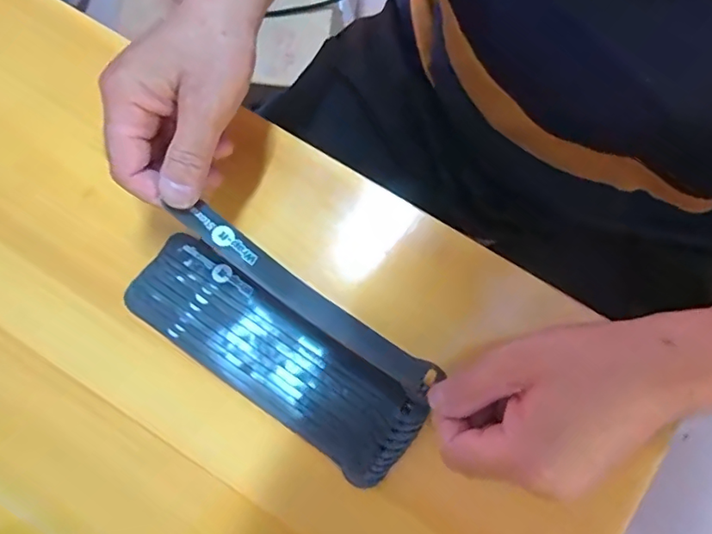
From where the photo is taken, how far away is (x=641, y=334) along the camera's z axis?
26.0cm

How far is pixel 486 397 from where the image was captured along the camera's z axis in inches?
11.15

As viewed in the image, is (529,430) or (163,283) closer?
(529,430)

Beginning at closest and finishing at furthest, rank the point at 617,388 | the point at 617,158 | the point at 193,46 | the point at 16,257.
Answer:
the point at 617,388 < the point at 193,46 < the point at 617,158 < the point at 16,257

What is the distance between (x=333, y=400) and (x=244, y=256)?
0.107 m

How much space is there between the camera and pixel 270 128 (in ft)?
1.229

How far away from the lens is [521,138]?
1.184 feet

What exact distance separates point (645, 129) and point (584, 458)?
17.7cm

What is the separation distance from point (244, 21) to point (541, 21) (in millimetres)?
160

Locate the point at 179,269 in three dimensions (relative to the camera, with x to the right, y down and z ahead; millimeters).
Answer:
(-115, 1, 357)

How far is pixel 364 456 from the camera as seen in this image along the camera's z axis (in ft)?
1.084

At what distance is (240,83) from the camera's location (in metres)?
0.298

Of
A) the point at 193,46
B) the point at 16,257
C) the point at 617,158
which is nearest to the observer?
the point at 193,46

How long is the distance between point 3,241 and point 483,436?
1.233 feet

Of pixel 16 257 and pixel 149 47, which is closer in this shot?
pixel 149 47

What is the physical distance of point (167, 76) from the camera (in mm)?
284

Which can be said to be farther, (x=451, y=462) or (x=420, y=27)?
(x=420, y=27)

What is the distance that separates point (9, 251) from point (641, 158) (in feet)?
1.452

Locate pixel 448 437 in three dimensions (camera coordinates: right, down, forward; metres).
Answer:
(0.050, 0.092, 0.294)

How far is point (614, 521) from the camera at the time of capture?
1.085 ft

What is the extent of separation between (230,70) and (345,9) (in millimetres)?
496

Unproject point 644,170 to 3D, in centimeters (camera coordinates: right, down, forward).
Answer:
(17.1, -5.7, 32.3)

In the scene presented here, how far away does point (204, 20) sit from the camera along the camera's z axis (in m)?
0.288
